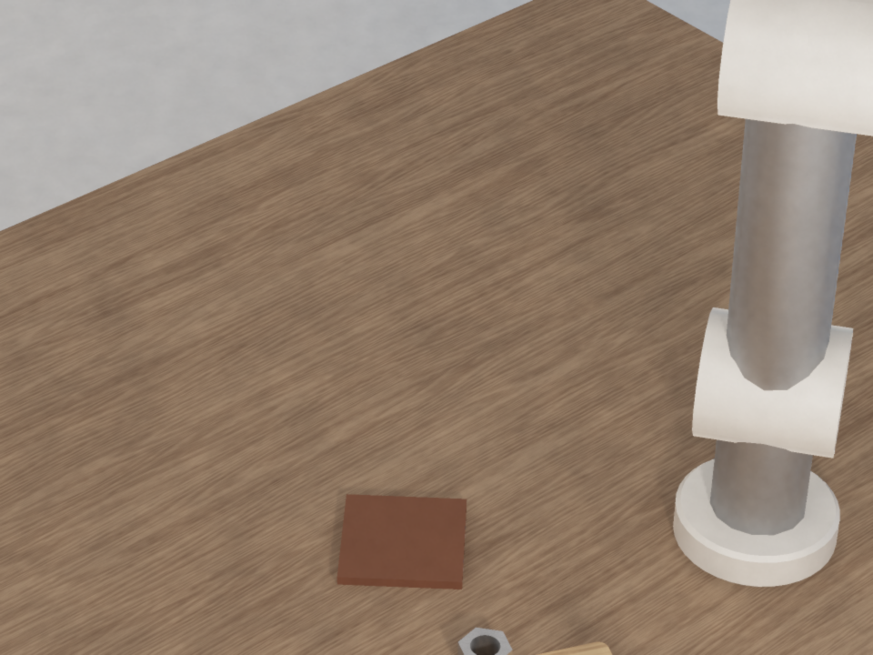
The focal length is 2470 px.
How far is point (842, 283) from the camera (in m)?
2.415
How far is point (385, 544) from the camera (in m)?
2.095
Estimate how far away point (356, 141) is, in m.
2.604
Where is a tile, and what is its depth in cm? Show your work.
Position in the image: (403, 541)
Opposite edges: (341, 539), (464, 544)
Apparent size = √((464 − 341)² + (544 − 539)²) = 123 px
Actual size ≈ 10.4 cm
Depth = focal length × actual size ÷ apparent size = 2470 × 10.4 ÷ 123 = 208.8 cm
